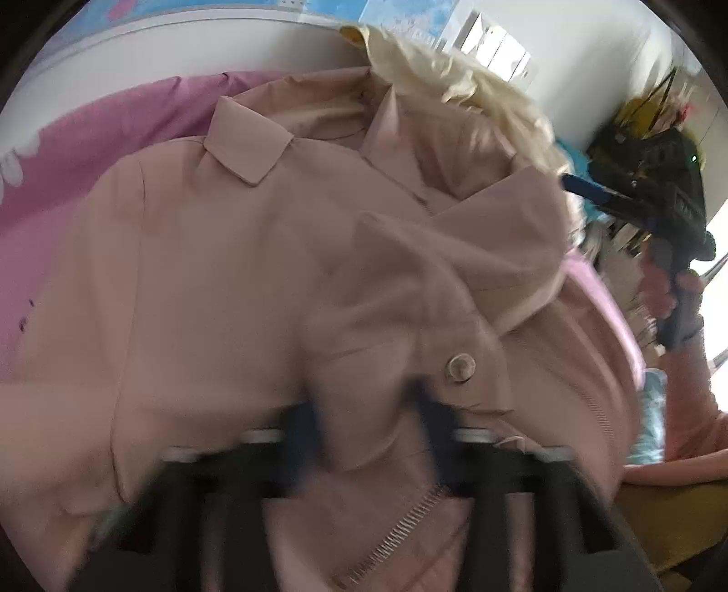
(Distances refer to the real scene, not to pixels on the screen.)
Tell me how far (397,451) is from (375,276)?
8.0cm

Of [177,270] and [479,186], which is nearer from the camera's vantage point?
[177,270]

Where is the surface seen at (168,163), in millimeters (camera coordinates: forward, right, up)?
(145, -142, 108)

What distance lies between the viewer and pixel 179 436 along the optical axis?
93mm

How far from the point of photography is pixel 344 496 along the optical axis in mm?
100

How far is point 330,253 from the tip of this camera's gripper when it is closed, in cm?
8.0

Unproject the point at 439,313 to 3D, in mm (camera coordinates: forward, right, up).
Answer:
(123, 33, 0)

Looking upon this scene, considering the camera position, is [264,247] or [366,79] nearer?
[264,247]

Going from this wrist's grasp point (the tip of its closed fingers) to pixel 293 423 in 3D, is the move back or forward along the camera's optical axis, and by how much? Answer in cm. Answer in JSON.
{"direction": "back", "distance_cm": 4.1}

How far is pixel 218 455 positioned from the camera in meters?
0.071

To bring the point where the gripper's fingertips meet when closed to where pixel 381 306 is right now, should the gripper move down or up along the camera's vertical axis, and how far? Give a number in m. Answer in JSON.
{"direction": "up", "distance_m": 0.037}

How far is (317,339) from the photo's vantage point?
125mm

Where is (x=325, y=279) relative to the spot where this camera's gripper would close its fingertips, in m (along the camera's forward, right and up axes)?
(0.022, -0.021, 0.053)

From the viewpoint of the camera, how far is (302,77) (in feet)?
0.684

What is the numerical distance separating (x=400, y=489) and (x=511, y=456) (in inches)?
2.23

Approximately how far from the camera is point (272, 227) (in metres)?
0.159

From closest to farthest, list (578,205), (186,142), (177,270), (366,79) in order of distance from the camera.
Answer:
(177,270)
(186,142)
(366,79)
(578,205)

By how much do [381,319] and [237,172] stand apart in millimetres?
148

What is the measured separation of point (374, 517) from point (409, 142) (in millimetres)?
305

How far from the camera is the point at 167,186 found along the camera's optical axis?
5.67 inches

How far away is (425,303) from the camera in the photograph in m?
0.123

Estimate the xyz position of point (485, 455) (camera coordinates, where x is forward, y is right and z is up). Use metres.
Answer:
(0.070, 0.035, -0.042)

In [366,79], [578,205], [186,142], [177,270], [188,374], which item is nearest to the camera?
[188,374]

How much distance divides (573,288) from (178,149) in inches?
15.40

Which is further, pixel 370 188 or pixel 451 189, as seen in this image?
pixel 451 189

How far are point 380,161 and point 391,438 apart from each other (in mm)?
228

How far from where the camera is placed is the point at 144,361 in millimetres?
102
